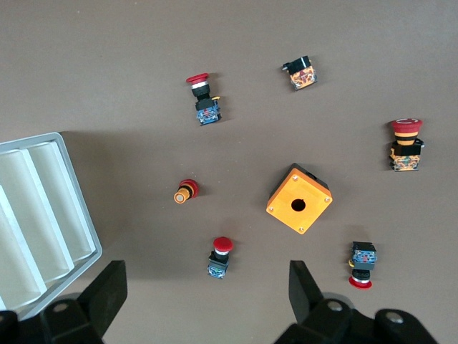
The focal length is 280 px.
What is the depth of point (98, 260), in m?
0.64
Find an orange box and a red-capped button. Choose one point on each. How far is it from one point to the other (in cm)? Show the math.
Orange box: pixel (301, 196), depth: about 42.3 cm
Red-capped button: pixel (406, 125), depth: about 39.3 cm
Gap in the image plane: about 17.6 cm
Depth gap = 42.3 - 39.3 = 3.0 cm
Distance = sqrt(gap in the image plane^2 + depth gap^2) = sqrt(17.6^2 + 3.0^2) = 17.9 cm
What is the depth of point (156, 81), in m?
0.48
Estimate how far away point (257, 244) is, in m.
0.54
